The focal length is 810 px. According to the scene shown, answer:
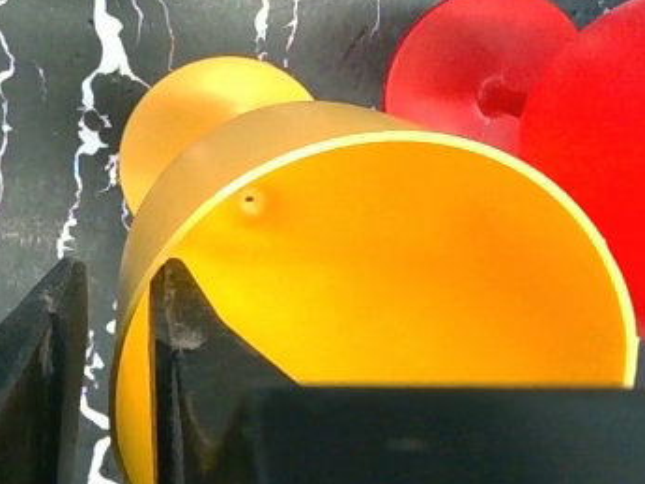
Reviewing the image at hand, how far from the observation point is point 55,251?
277mm

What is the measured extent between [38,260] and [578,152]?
0.611ft

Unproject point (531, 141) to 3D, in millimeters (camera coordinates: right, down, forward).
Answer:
(45, -23, 191)

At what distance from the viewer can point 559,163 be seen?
6.88 inches

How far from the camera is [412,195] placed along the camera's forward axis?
173 millimetres

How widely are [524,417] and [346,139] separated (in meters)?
0.088

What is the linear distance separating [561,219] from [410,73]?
0.167 meters

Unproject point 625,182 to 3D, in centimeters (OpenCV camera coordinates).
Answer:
(5.1, -1.1, 15.3)

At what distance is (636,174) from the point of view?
150 millimetres

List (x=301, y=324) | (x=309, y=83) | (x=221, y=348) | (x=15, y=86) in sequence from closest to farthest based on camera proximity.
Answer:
(x=221, y=348) < (x=301, y=324) < (x=15, y=86) < (x=309, y=83)

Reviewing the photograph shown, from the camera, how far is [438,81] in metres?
0.293

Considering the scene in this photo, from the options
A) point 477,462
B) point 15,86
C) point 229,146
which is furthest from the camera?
point 15,86

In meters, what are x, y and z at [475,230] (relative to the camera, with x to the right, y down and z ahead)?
(0.028, -0.002, 0.161)

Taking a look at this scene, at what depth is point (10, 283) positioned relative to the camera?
0.276 metres

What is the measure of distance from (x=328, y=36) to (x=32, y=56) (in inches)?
3.98

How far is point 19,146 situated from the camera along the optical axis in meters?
0.264

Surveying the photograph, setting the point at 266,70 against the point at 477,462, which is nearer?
the point at 477,462

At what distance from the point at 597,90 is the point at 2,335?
0.122 metres

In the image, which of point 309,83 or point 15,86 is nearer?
point 15,86

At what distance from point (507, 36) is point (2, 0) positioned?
0.569 ft

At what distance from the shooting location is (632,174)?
151 millimetres

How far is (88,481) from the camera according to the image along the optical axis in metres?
0.306

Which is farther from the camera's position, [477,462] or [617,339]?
[617,339]
